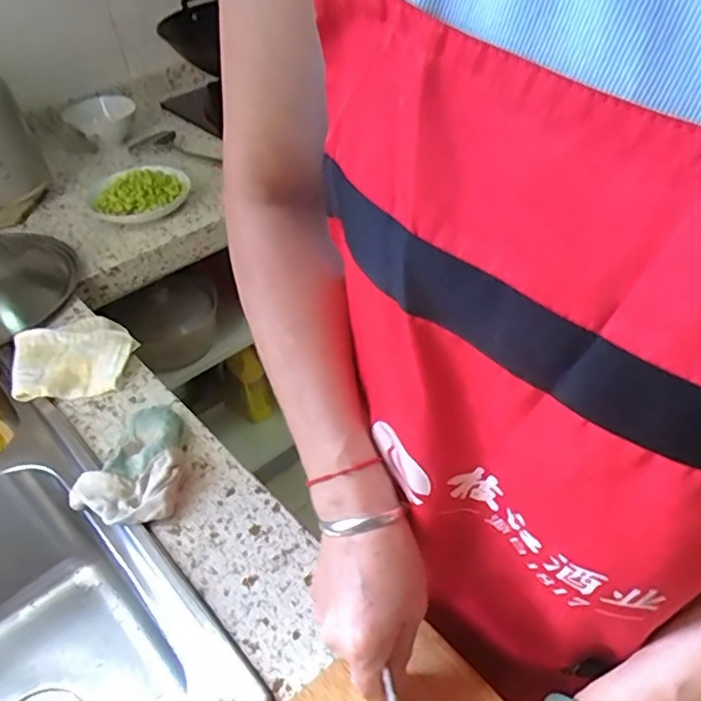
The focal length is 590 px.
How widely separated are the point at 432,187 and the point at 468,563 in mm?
272

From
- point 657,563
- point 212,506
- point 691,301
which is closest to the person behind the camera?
point 691,301

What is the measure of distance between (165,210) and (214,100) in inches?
16.87

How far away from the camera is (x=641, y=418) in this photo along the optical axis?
21.5cm

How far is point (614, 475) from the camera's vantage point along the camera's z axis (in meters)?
0.237

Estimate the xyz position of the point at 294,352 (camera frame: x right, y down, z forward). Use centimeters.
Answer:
(-3.3, 0.2, 35.6)

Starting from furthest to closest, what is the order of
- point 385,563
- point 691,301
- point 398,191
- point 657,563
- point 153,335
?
point 153,335 → point 385,563 → point 657,563 → point 398,191 → point 691,301

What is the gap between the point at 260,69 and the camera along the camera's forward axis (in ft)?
1.008

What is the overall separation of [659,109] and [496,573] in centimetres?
29.4

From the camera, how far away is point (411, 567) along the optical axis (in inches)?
13.74

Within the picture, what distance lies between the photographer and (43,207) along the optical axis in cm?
98.4

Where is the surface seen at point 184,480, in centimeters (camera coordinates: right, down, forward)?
(-16.5, 13.1, 57.7)

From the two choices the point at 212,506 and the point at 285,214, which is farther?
the point at 212,506

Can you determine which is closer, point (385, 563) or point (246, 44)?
point (246, 44)

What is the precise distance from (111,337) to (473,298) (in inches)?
23.70

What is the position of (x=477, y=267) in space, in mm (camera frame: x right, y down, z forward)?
(48, -30, 227)

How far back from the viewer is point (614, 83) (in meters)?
0.180

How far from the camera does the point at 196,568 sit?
1.666 ft

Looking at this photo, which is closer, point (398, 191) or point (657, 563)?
point (398, 191)

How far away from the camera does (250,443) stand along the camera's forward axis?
1.416m

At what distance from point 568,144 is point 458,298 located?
68mm

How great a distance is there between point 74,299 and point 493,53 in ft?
2.415

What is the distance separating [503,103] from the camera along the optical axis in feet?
0.646
